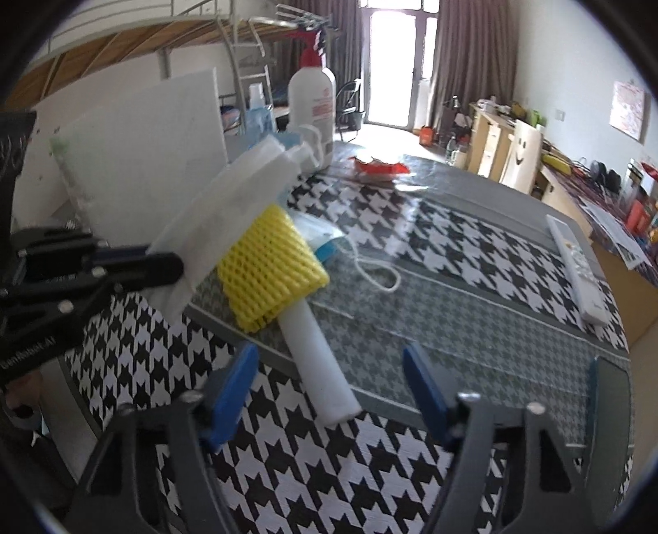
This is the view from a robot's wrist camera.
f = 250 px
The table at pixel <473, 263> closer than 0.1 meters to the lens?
Nope.
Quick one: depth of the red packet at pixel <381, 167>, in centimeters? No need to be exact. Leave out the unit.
28
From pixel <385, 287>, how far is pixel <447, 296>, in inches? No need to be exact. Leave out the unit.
2
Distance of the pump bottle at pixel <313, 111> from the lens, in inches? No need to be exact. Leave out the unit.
10
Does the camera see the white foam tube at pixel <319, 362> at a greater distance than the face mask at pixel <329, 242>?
Nope.
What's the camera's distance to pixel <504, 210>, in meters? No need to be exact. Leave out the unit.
0.28
